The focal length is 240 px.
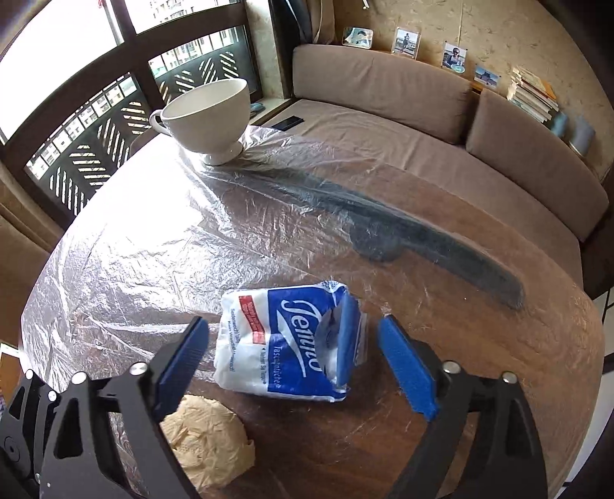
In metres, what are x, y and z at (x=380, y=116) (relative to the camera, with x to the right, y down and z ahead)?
(0.432, -0.729, 0.995)

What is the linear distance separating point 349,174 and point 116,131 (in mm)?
1178

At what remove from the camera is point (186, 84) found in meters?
0.908

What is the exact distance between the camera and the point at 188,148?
190 millimetres

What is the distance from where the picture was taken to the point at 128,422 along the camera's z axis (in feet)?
0.137

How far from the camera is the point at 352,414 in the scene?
11.0 cm

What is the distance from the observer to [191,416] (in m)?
0.094

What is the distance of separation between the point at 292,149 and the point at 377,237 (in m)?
0.128

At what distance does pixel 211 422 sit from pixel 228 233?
0.135m

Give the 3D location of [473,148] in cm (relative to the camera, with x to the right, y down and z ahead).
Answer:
(84.4, -52.6, 79.3)

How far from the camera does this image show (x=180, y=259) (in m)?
0.173

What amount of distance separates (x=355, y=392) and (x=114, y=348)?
182 millimetres

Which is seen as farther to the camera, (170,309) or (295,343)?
(170,309)

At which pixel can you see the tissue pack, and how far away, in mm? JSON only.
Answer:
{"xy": [284, 342], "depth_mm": 111}

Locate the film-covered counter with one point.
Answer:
[161, 246]

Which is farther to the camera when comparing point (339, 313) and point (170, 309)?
point (170, 309)

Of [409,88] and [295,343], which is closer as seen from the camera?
[295,343]

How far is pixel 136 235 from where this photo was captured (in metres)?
0.194

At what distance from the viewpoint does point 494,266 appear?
0.459 ft
